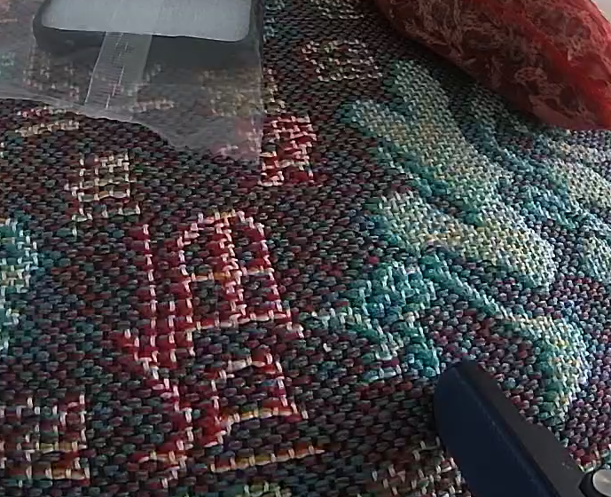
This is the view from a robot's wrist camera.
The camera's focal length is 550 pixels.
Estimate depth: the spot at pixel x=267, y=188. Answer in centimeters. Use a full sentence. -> The spot at pixel x=267, y=188 has a depth from the camera of 14.0 centimeters.
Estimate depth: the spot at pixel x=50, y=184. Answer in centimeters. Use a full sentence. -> The spot at pixel x=50, y=184 has a depth from the camera of 13.0 centimeters.
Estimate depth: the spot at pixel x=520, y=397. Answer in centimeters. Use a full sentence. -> The spot at pixel x=520, y=397 has a depth from the camera of 12.0 centimeters.
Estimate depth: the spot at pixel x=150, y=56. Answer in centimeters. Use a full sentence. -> The spot at pixel x=150, y=56 has a depth from the camera of 15.2 centimeters.
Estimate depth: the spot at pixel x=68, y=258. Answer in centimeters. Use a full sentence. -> The spot at pixel x=68, y=258 has a depth from the camera of 12.0 centimeters.
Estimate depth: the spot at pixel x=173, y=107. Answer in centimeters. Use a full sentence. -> The spot at pixel x=173, y=107 has a depth from the camera of 14.7 centimeters.
